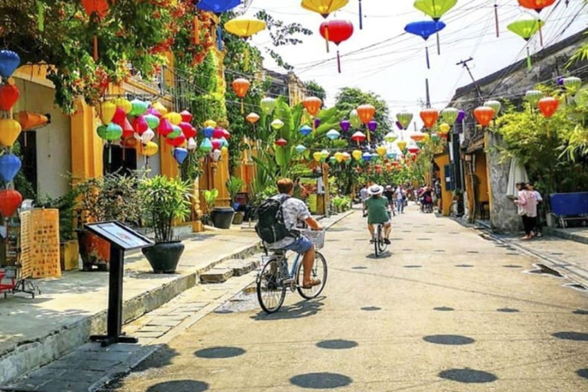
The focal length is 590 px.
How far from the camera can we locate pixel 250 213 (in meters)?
25.6

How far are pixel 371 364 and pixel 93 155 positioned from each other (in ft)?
30.5

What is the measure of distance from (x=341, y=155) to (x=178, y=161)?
51.7 feet

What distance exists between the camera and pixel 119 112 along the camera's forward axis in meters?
12.1

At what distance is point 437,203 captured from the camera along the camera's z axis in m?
40.9

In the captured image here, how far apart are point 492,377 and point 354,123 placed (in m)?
17.0

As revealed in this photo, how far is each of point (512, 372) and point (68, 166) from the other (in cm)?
1067

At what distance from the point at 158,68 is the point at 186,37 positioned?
3.14 m

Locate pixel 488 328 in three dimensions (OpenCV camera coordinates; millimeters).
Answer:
(2246, 1522, 6848)

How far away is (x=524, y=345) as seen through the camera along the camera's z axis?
602 centimetres

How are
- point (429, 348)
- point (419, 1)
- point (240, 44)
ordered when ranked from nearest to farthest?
point (429, 348), point (419, 1), point (240, 44)

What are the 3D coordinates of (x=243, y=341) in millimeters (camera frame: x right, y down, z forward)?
(-559, 1616, 6617)

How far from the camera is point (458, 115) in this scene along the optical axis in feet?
72.3

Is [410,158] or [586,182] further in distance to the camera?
[410,158]

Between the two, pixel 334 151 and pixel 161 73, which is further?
pixel 334 151

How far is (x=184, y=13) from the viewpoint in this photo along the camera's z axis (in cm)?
885

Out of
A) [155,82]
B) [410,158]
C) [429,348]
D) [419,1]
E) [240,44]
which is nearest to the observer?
[429,348]

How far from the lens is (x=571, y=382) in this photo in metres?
4.82

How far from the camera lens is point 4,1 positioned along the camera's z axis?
6.81 meters

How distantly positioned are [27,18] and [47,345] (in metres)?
4.18

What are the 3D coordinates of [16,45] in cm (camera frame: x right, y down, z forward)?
(-396, -214, 847)

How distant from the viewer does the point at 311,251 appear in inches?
338
